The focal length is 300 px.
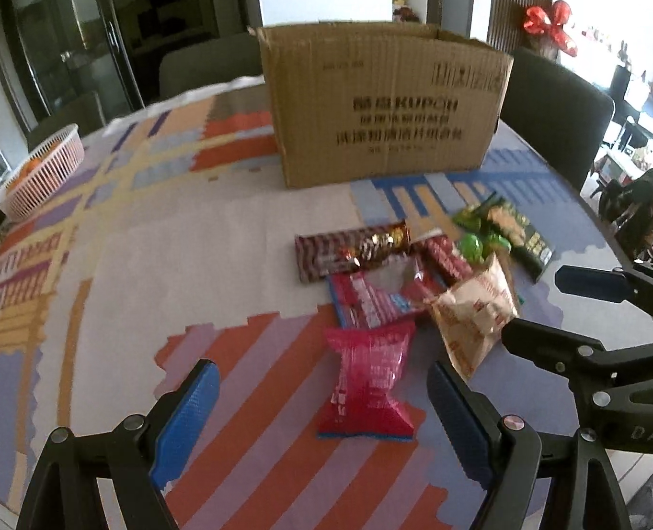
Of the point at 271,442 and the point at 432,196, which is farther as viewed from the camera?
the point at 432,196

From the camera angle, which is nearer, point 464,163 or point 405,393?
point 405,393

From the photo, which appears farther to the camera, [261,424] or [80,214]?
[80,214]

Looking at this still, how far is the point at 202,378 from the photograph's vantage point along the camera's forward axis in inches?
3.68

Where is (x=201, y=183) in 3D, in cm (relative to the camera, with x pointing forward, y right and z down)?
(31.1, -14.4, -9.6)

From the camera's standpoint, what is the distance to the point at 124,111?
121.5cm

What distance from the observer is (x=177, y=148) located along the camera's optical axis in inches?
14.88

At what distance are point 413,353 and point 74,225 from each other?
44.2 centimetres

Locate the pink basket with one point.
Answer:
[46,169]

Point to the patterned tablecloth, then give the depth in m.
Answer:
[101, 264], 0.248 m

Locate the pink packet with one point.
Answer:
(367, 384)

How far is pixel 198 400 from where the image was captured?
86 mm

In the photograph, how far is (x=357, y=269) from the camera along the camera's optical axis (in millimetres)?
208

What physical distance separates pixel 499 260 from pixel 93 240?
1.354ft

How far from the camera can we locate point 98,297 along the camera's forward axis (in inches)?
8.76

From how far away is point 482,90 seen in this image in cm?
21.5

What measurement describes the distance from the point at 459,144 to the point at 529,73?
0.64 m

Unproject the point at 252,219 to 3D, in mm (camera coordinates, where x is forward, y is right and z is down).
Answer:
(267, -69, -43)

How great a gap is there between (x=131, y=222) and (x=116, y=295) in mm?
101

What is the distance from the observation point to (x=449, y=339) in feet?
0.52
